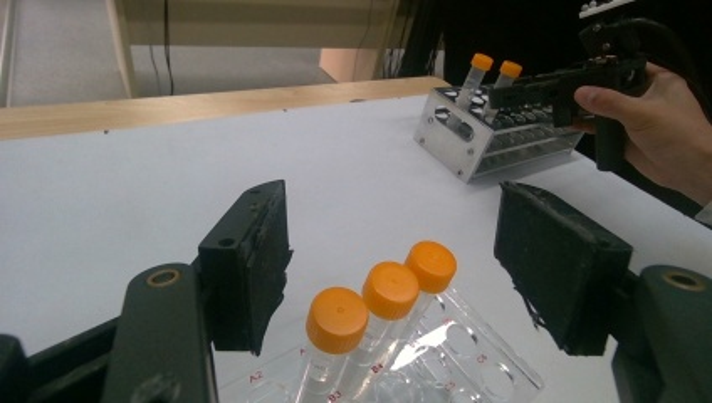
Operator: How wide should I open the fingers to get around the orange cap at x=392, y=289? Answer in mm. Digits only.
Robot: 20
